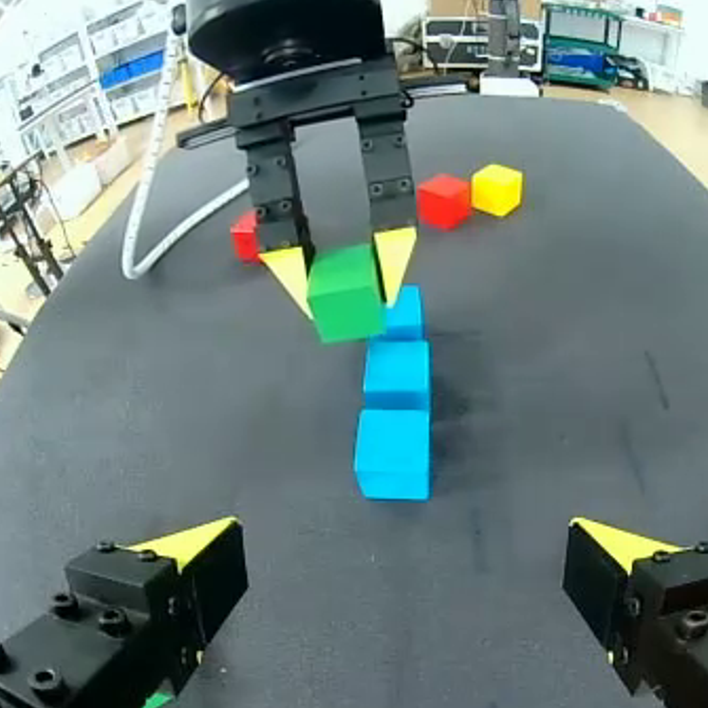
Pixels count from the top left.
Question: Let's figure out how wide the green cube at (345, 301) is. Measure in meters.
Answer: approximately 0.031 m

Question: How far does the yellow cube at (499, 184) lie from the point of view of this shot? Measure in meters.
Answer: approximately 0.326 m

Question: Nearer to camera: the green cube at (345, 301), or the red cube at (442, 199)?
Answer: the green cube

